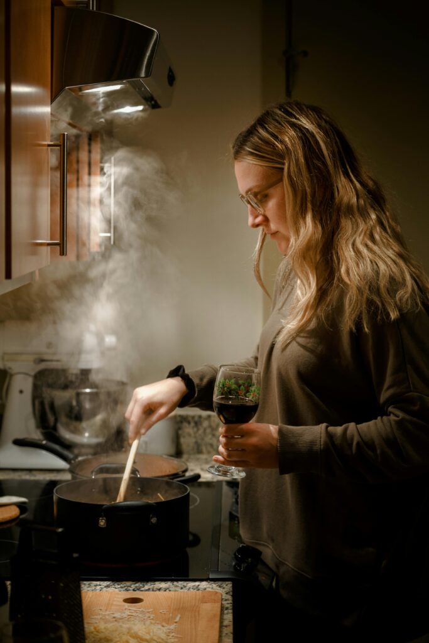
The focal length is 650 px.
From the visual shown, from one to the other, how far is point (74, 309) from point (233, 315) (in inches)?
23.4

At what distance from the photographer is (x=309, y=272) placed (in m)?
1.26

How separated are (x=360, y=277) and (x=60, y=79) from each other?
0.79m

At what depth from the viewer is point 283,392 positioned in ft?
4.17

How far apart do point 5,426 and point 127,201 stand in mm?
919

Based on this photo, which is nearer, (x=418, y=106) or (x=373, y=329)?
(x=373, y=329)

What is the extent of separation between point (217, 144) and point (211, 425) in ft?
3.34

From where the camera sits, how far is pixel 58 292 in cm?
242

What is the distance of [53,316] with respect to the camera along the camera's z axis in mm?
2416

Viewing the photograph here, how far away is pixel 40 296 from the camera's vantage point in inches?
95.2

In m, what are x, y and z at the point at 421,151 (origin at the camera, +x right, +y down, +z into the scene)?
(0.71, -0.59, 2.24)

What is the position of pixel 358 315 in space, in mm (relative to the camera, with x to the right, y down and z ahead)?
(255, -11, 1151)

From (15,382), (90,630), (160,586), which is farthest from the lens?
(15,382)

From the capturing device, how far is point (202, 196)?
240cm

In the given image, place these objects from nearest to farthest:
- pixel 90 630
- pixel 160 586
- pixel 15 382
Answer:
pixel 90 630 < pixel 160 586 < pixel 15 382

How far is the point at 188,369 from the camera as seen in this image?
8.07 feet

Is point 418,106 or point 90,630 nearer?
point 90,630

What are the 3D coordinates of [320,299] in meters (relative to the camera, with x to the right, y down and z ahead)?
(0.20, -0.04, 1.23)

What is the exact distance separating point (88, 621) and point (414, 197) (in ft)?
5.75

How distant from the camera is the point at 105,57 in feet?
4.64

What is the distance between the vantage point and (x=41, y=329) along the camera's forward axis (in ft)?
7.91

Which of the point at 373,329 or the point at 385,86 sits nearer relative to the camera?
the point at 373,329

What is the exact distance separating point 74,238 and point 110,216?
1.31ft
